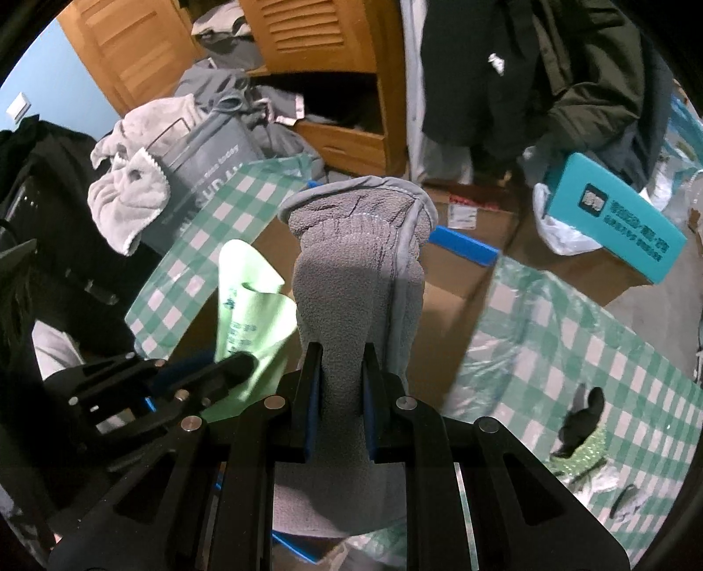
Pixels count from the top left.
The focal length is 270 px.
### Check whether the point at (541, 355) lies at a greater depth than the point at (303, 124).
No

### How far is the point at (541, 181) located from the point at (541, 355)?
~39 cm

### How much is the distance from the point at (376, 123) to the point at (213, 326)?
~77 cm

